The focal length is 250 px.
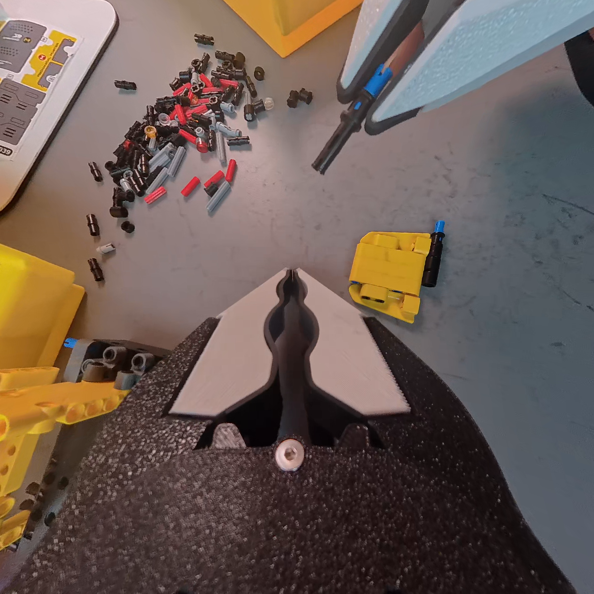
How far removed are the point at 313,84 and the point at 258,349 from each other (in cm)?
20.4

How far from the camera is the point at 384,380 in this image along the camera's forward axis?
2.85 inches

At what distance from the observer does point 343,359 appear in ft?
0.260

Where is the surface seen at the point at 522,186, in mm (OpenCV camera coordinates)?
(136, -67, 150)

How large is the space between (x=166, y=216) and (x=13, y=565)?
0.724 feet

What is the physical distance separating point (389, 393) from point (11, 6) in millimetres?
460

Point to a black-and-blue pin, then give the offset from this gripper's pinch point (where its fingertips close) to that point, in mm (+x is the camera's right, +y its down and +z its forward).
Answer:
[352, 110], offset (16, -39, -81)

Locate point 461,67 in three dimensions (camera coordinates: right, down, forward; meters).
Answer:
(0.041, -0.057, 0.062)

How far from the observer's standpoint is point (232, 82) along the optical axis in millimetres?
188

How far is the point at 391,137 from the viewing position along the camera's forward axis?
16.8cm

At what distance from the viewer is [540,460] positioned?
121 millimetres

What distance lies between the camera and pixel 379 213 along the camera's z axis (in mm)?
158

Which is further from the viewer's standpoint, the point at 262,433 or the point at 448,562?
the point at 262,433

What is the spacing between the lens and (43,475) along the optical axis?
124 millimetres

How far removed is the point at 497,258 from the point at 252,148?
174mm

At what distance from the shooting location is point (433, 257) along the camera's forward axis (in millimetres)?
141

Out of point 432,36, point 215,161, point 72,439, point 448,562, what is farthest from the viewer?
point 215,161

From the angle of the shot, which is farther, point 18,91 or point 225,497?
point 18,91
